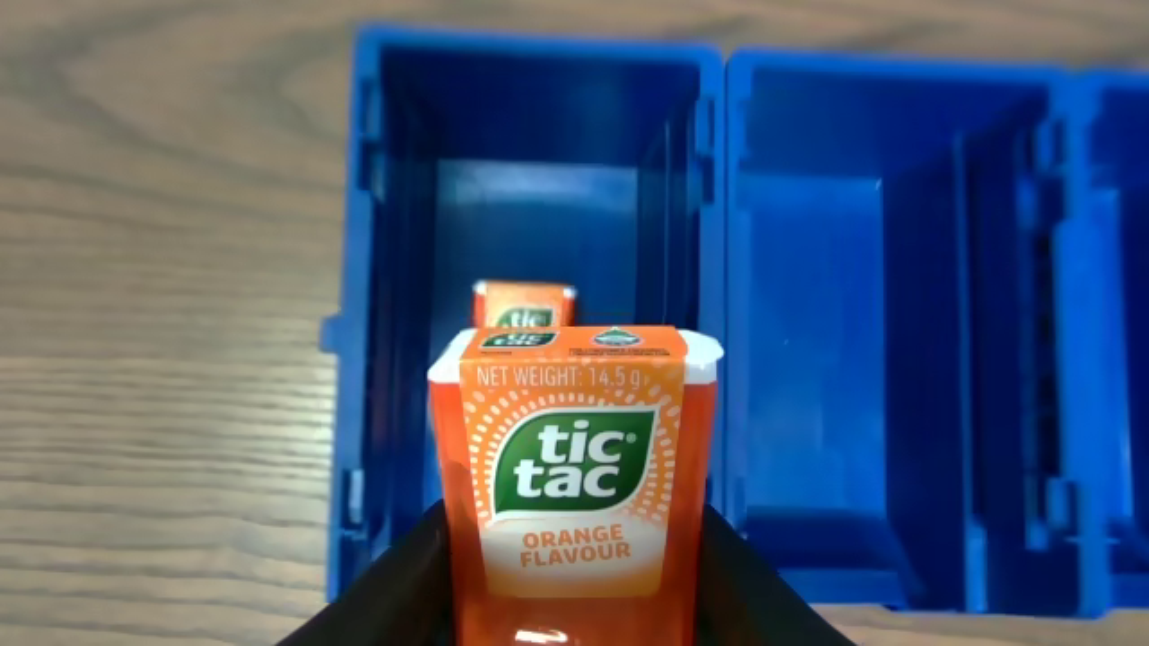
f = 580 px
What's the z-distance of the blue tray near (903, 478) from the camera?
Around 21.9 centimeters.
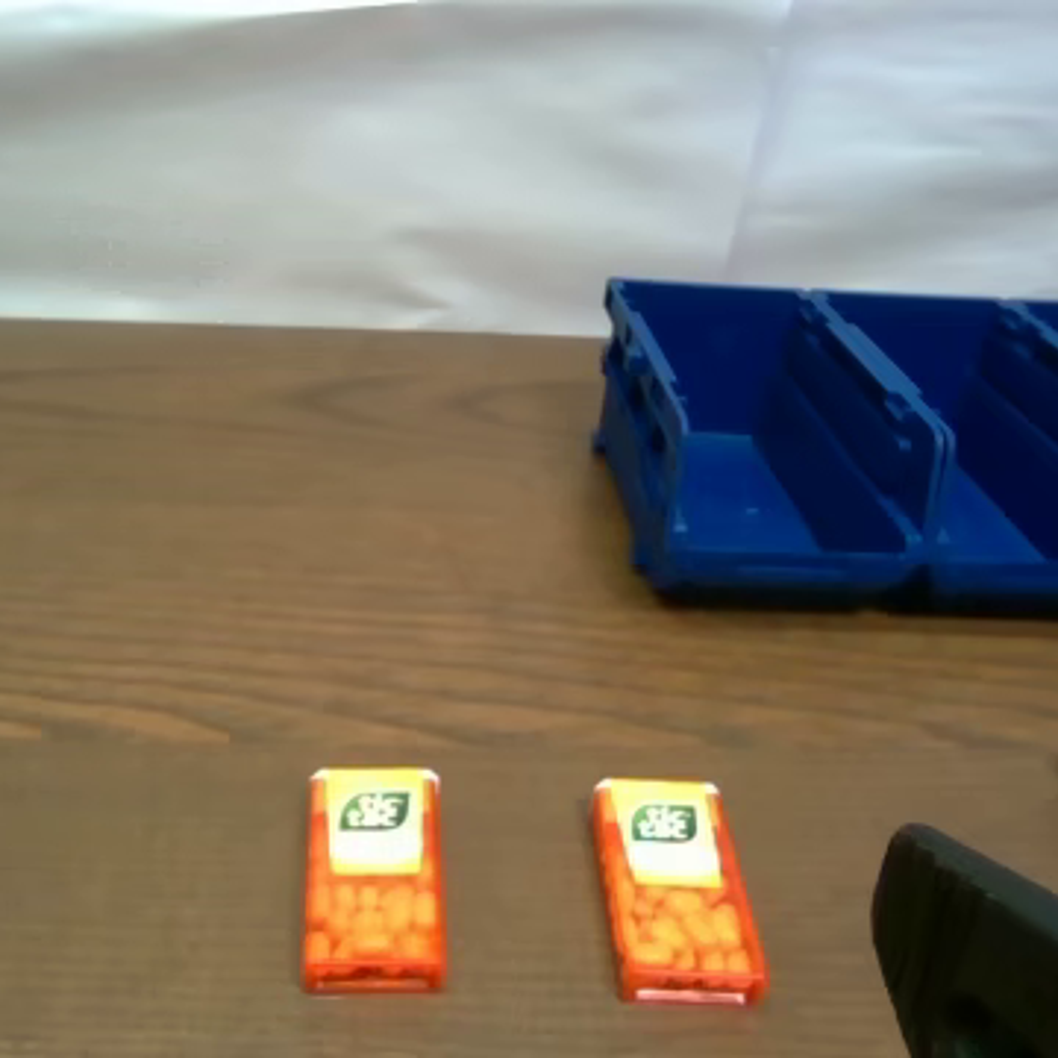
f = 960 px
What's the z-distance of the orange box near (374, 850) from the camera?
Around 26.9 centimeters.
